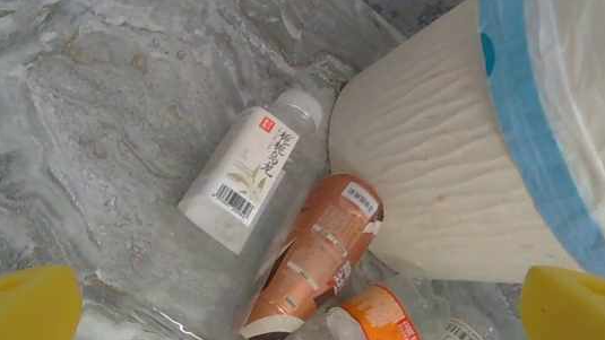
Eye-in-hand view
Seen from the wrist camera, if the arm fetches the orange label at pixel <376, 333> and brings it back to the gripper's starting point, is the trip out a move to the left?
no
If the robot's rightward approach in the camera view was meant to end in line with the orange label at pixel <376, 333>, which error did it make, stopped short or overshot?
stopped short
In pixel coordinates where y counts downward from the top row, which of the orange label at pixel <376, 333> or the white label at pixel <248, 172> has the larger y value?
the orange label
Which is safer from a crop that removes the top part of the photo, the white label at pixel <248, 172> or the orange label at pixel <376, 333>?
the orange label
